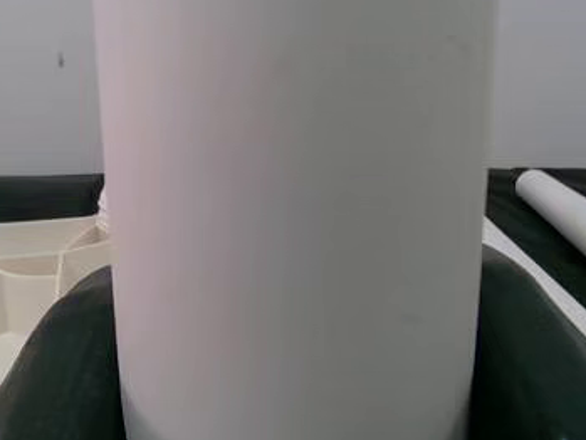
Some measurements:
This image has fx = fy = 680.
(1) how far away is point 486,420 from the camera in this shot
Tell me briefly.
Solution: The depth is 6.3 cm.
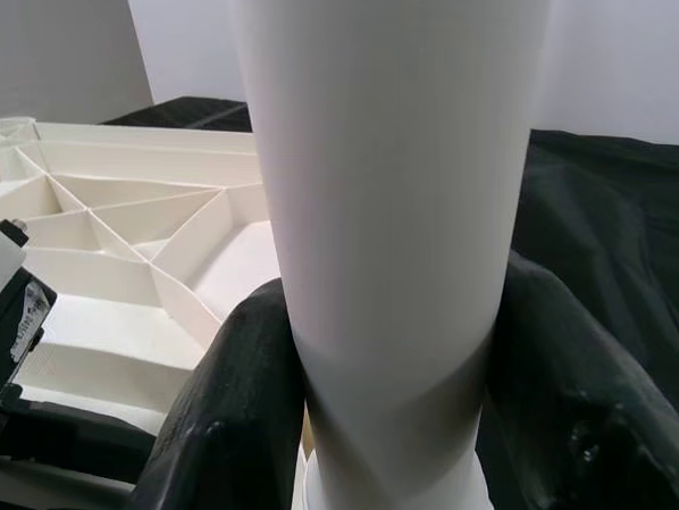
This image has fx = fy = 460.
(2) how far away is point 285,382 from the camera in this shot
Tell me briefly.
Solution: The depth is 6.6 cm.
